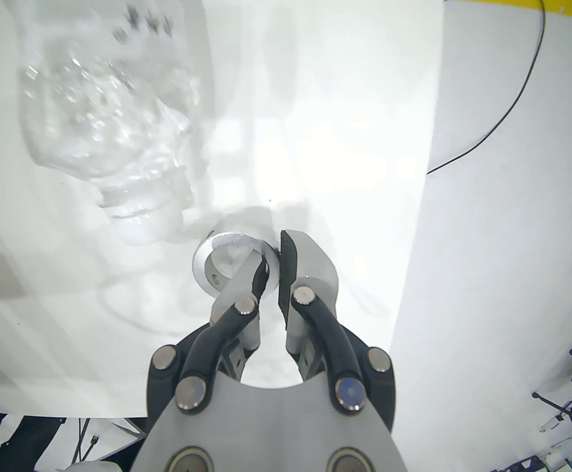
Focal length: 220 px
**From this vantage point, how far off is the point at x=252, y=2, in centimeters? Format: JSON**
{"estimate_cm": 9.2}

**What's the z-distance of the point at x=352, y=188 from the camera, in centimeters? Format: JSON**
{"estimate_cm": 12.8}

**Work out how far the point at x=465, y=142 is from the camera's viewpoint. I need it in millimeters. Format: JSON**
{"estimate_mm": 648}

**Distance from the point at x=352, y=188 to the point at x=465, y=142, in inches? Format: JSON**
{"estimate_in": 31.7}

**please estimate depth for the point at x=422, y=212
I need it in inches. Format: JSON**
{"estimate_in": 29.7}

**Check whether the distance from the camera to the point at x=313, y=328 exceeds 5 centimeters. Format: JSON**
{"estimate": true}

